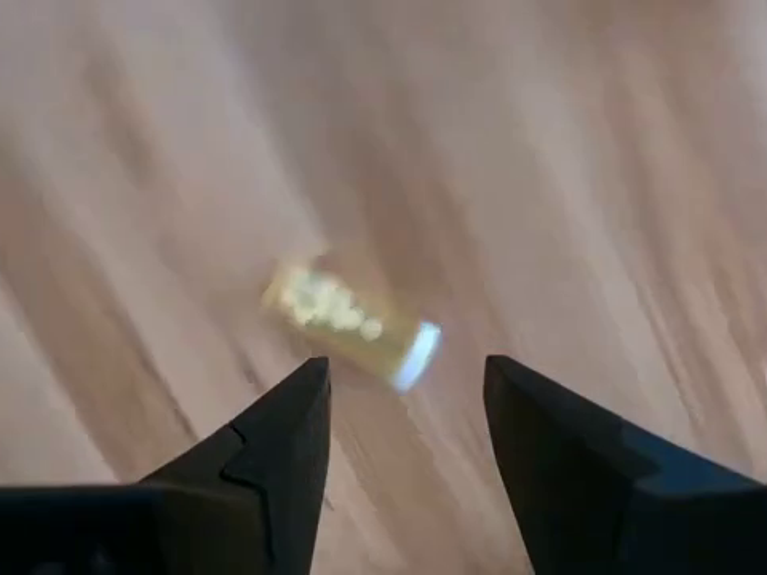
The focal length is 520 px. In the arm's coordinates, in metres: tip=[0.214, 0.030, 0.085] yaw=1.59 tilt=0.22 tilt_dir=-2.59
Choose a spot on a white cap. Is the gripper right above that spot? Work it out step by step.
White cap: pixel (429, 336)
Going straight down, the gripper lands at: (421, 294)
Offset right in the picture ≈ 0.004 m
Offset up in the picture ≈ -0.017 m
Picture right, in the arm's axes = (cos(yaw), sin(yaw)) = (cos(1.59), sin(1.59)) = (-0.019, 1.000)
Picture up, in the arm's axes = (-sin(yaw), cos(yaw)) = (-1.000, -0.019)
Move = offset right · picture right + offset up · picture up = 0.004 · (-0.019, 1.000) + (-0.017) · (-1.000, -0.019) = (0.017, 0.004) m
Goal = tip + move = (0.214, 0.030) + (0.017, 0.004) = (0.231, 0.034) m
Distance to move = √(0.017² + 0.004²) = 0.017 m
Lined up (within 0.02 m)? 0.017 < 0.02, so yes
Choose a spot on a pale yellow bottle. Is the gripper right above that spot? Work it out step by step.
Pale yellow bottle: pixel (361, 326)
Going straight down, the gripper lands at: (421, 294)
Offset right in the picture ≈ -0.023 m
Offset up in the picture ≈ -0.014 m
Picture right, in the arm's axes = (cos(yaw), sin(yaw)) = (cos(1.59), sin(1.59)) = (-0.019, 1.000)
Picture up, in the arm's axes = (-sin(yaw), cos(yaw)) = (-1.000, -0.019)
Move = offset right · picture right + offset up · picture up = -0.023 · (-0.019, 1.000) + (-0.014) · (-1.000, -0.019) = (0.014, -0.023) m
Goal = tip + move = (0.214, 0.030) + (0.014, -0.023) = (0.228, 0.007) m
Distance to move = √(0.014² + (-0.023)²) = 0.027 m
Lined up (within 0.02 m)? 0.027 ≥ 0.02, so no
